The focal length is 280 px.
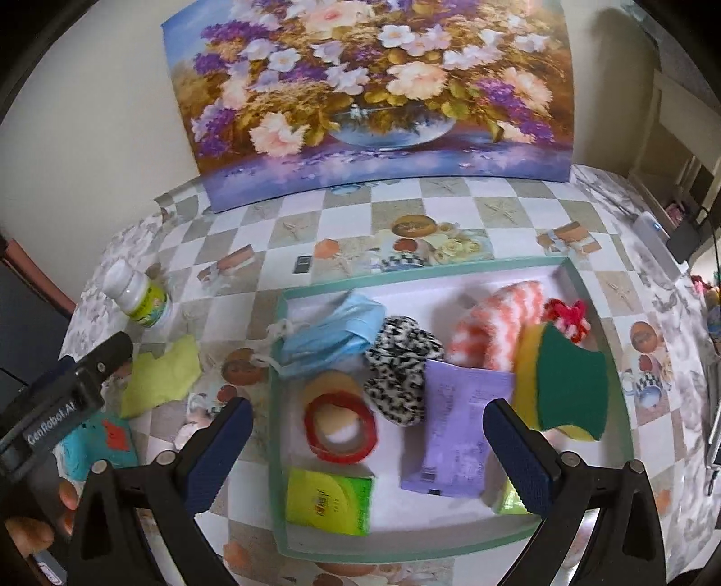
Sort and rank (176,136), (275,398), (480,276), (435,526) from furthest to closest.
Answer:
(176,136) → (480,276) → (275,398) → (435,526)

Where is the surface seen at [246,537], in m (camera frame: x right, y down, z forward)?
(-0.107, 0.198, 0.174)

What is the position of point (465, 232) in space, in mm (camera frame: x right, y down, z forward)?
(115, -97, 292)

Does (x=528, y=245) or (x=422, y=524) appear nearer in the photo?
(x=422, y=524)

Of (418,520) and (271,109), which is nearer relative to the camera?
(418,520)

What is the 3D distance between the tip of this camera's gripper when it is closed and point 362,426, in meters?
0.10

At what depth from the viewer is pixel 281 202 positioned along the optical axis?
1.249 ft

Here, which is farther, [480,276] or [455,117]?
[455,117]

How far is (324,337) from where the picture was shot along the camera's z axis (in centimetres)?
19.7

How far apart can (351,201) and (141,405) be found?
0.39 m

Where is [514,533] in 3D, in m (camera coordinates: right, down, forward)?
(0.114, 0.166, 0.140)

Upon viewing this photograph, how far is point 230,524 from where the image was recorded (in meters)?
0.18

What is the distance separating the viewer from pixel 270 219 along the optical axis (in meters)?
0.36

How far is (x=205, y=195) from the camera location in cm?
42.7

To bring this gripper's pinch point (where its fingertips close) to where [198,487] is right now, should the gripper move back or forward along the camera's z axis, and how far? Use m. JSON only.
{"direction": "back", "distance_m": 0.071}

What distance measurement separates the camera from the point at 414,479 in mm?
174

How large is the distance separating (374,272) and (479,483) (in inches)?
8.67

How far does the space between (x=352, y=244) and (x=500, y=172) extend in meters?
0.25

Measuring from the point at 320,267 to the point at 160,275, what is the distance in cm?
29.6

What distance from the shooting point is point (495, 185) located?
32.6 cm

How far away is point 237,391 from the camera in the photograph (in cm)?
24.6

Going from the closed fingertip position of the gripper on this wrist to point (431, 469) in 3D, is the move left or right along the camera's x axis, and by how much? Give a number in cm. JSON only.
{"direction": "right", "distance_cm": 4.4}

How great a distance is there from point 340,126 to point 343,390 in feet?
1.08

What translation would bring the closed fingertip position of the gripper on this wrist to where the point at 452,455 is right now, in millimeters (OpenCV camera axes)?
(59, 58, 37)

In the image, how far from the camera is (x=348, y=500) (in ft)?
0.54

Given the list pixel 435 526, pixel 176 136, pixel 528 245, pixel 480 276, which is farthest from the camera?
pixel 176 136

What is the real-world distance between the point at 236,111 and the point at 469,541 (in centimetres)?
55.6
